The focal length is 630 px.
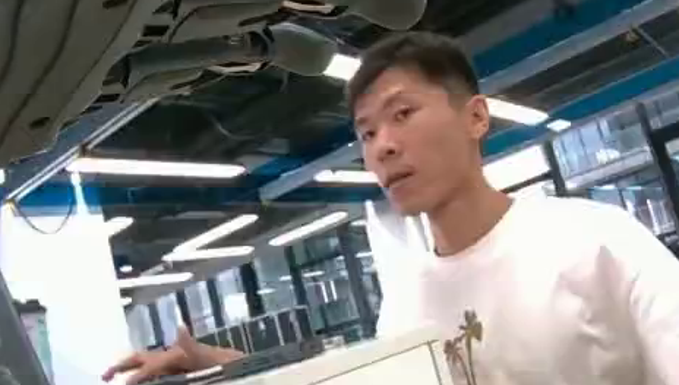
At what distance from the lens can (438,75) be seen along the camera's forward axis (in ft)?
2.672

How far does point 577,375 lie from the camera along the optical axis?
2.333ft

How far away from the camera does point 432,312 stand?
841mm

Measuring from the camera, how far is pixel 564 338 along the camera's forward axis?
0.717 meters

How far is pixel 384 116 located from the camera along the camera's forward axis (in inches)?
32.13

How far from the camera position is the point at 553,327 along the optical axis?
0.723 m

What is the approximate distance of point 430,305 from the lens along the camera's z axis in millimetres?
846

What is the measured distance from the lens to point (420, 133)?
2.633 feet

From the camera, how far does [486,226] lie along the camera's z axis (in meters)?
0.821
